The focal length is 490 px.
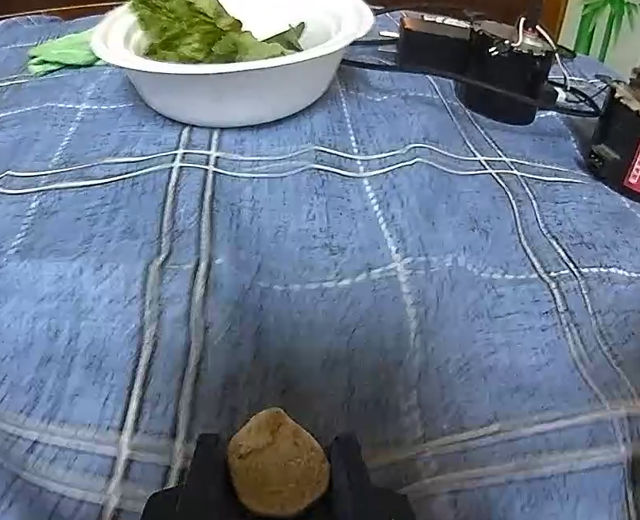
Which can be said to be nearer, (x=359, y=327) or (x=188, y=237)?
(x=359, y=327)

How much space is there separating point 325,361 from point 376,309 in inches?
1.06

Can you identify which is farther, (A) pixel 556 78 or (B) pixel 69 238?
(A) pixel 556 78

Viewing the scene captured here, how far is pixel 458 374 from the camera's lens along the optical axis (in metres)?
0.146

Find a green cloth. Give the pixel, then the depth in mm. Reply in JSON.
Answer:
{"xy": [61, 51], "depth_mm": 317}

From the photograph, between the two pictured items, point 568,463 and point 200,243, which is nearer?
point 568,463

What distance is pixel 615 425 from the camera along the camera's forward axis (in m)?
0.135

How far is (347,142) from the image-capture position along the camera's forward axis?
0.245 metres

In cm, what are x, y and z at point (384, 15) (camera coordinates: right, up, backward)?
(6.2, 22.0, -39.9)

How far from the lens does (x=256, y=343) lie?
147 mm

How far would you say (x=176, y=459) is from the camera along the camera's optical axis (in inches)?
4.65

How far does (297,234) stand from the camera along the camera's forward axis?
18.6 cm

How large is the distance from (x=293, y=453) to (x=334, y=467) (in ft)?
0.034

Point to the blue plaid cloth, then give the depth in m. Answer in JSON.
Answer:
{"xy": [184, 256], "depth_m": 0.173}

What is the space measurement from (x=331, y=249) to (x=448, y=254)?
45 millimetres

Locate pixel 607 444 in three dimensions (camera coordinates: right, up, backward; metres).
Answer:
(0.095, -0.055, -0.130)

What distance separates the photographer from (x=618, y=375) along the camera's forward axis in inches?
5.91

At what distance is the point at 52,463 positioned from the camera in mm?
112

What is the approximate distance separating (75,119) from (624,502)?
0.313 metres
